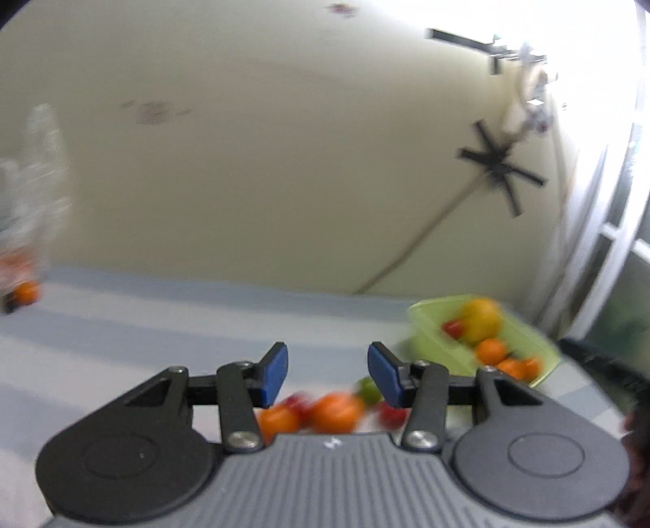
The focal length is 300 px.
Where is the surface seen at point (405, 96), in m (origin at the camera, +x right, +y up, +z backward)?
(0.094, 0.235, -0.328)

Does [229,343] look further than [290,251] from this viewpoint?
No

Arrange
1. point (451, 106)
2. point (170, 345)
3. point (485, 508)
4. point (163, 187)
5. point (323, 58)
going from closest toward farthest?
point (485, 508)
point (170, 345)
point (323, 58)
point (163, 187)
point (451, 106)

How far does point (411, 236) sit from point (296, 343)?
0.24 metres

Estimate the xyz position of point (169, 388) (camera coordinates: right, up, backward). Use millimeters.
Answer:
(-49, -33, -78)

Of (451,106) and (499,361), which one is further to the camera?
(451,106)

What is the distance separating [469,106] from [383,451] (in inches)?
17.72

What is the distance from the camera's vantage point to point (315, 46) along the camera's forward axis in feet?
0.90

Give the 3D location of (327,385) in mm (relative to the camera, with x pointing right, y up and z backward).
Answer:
(-4, -97, -270)

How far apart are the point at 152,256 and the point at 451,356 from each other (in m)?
0.38

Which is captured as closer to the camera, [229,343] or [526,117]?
[229,343]

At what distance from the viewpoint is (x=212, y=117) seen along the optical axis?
0.952 feet

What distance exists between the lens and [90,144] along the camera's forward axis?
254 mm

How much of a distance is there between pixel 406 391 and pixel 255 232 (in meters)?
0.32

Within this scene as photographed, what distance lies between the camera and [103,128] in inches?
9.89

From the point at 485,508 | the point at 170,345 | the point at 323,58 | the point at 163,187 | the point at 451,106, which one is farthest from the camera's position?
the point at 451,106

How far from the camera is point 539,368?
0.961ft

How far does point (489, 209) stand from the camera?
44.9cm

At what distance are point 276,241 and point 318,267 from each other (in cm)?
7.1

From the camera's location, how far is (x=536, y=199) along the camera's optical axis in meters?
0.47

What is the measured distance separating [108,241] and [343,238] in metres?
0.33

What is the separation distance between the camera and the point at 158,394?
7.8cm

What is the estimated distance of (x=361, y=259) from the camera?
436 millimetres
